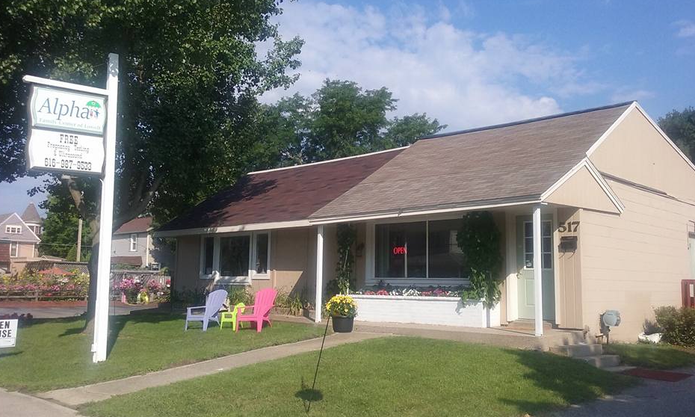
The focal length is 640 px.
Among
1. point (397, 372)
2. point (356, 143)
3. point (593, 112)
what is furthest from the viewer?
point (356, 143)

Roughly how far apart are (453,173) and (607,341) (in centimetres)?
478

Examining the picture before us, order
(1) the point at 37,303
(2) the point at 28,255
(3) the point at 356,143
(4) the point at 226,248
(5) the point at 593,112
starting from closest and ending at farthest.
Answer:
(5) the point at 593,112
(4) the point at 226,248
(1) the point at 37,303
(3) the point at 356,143
(2) the point at 28,255

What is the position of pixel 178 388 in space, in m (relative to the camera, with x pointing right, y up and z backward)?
(-2.32, -2.48, -8.85)

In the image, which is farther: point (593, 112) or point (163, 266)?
point (163, 266)

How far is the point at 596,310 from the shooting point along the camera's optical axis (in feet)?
41.8

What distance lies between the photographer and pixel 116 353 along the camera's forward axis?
12.0 meters

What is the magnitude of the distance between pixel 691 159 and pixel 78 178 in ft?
109

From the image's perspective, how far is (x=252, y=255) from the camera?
1895 cm

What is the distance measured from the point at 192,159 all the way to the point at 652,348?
38.9ft

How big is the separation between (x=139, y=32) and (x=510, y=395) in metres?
10.7

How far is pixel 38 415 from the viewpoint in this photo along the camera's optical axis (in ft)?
26.3

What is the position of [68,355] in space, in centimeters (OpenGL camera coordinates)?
(-526, -276, -1212)

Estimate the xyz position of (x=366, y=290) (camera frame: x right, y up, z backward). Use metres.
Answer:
(0.46, -1.99, -15.66)

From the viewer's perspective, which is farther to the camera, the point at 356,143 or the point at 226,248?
the point at 356,143

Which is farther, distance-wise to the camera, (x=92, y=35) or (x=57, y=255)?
(x=57, y=255)

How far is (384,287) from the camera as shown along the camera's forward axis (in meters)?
15.3

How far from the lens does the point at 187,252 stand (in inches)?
840

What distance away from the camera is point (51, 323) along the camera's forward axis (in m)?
17.4

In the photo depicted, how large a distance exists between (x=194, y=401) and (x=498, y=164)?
8498mm

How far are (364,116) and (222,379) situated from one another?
28727 millimetres

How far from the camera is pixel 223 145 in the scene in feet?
57.5

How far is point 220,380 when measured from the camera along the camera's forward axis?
30.1ft
